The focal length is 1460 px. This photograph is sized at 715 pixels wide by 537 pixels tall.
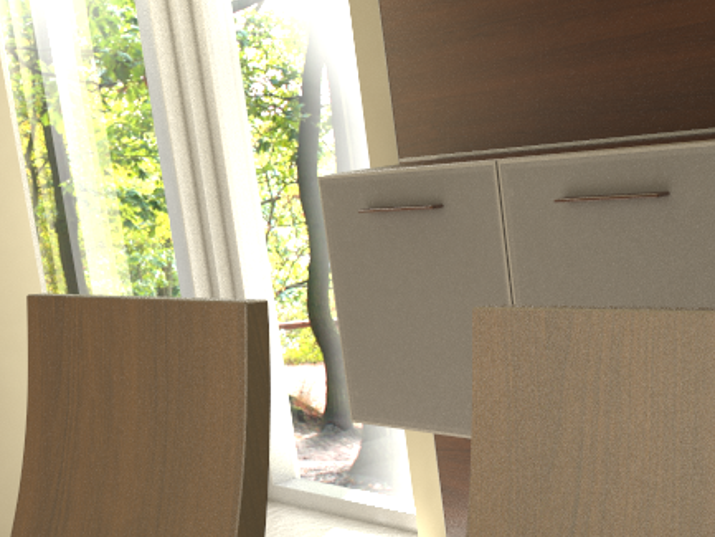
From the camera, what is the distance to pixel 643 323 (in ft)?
2.27

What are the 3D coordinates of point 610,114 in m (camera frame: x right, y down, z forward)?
(0.52, -0.32, 3.04)

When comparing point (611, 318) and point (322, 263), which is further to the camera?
point (322, 263)

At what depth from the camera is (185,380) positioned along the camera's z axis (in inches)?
40.7

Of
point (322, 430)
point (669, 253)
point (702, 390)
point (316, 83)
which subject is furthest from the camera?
point (322, 430)

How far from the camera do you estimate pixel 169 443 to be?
105cm

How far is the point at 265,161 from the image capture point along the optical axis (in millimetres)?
4437

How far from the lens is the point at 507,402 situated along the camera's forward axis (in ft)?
2.51

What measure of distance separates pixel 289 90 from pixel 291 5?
235 millimetres

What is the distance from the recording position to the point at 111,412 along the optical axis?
1.13m

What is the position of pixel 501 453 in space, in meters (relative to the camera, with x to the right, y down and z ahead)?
(0.08, 0.10, 0.77)

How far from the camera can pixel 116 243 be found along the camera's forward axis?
452cm

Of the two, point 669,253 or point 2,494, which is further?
point 2,494

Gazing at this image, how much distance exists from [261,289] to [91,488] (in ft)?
11.3

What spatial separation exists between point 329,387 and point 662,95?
1.74m

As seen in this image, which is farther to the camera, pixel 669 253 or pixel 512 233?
pixel 512 233

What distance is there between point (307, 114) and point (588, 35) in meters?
1.32

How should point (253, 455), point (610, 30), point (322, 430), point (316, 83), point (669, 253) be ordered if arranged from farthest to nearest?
1. point (322, 430)
2. point (316, 83)
3. point (610, 30)
4. point (669, 253)
5. point (253, 455)

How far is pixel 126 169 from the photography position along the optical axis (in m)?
4.54

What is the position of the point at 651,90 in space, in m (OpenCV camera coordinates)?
(0.59, -0.36, 2.94)

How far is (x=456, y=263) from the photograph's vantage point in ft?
9.76

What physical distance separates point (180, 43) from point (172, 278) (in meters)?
0.71

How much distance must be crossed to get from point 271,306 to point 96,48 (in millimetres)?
918
